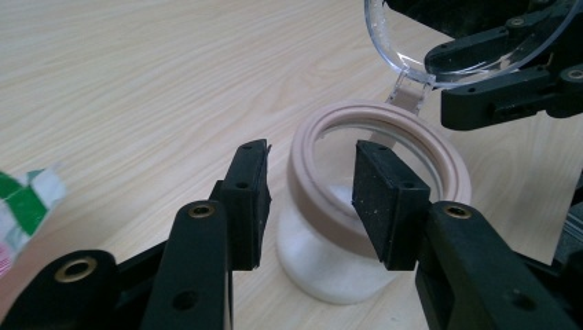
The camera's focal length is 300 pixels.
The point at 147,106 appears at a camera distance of 10.4 inches.
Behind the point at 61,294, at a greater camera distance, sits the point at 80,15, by 11.5 inches.
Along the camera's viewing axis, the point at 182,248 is 2.4 inches out.
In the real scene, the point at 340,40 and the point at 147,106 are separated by 9.5 inches, point to point.
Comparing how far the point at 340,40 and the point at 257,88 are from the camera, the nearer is the point at 257,88.
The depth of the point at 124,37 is 12.8 inches.
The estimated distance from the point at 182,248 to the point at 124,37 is 13.7 inches.
